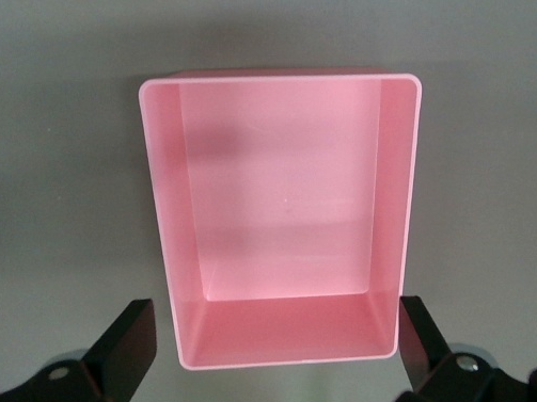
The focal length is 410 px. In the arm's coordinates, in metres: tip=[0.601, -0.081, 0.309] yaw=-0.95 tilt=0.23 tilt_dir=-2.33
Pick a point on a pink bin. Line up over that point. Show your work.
Pink bin: at (282, 167)
Where the gripper would land: (278, 112)
Gap right in the image ≈ 0.002 m
Gap up in the image ≈ -0.066 m
Image right, in the arm's axes = (cos(yaw), sin(yaw)) = (cos(-0.95), sin(-0.95)) = (0.582, -0.813)
Image up, in the arm's axes = (-sin(yaw), cos(yaw)) = (0.813, 0.582)
Move = gap right · image right + gap up · image up = 0.002 · (0.582, -0.813) + (-0.066) · (0.813, 0.582) = (-0.052, -0.040) m
Goal = tip + move = (0.601, -0.081) + (-0.052, -0.040) = (0.549, -0.121) m
Length of the move = √((-0.052)² + (-0.040)²) = 0.066 m
Already lined up (within 0.02 m)? 0.066 ≥ 0.02, so no
